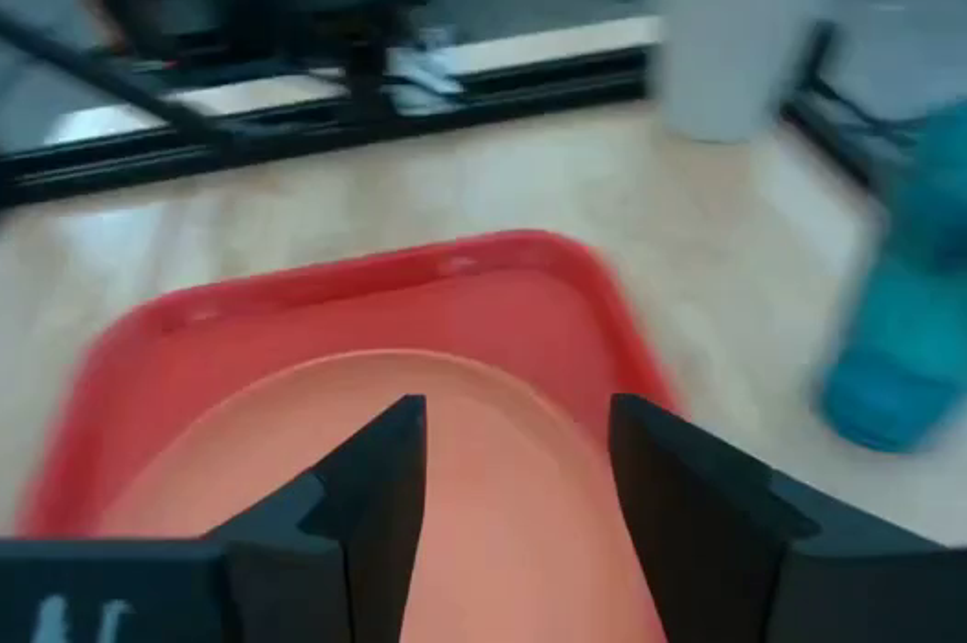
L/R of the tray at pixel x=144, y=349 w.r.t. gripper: left
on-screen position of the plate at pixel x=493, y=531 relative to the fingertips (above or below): below
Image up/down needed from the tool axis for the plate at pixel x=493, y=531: down
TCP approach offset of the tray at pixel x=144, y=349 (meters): 0.27
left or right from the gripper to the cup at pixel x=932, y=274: right
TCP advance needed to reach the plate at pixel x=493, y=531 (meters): 0.14
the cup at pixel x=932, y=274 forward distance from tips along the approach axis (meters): 0.13
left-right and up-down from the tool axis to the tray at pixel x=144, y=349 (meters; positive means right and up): -0.22, -0.11
